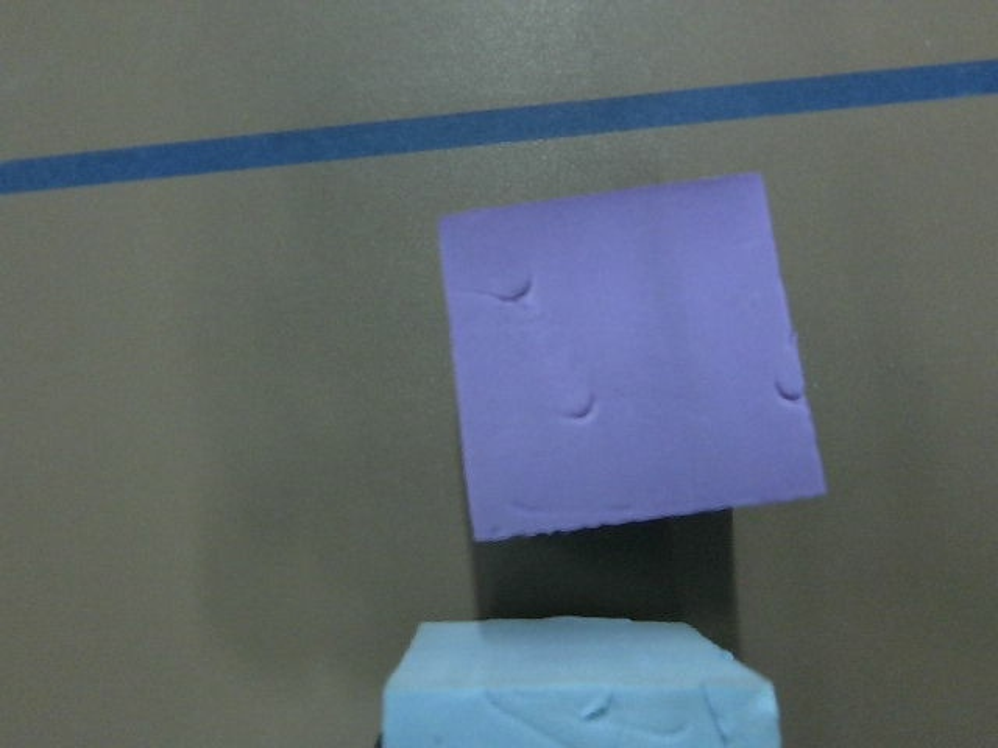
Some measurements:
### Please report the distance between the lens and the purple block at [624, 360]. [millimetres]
127

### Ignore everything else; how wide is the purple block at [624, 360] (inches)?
2.4

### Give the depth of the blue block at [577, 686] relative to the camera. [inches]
4.7

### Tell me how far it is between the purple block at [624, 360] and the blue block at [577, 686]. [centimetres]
5.5

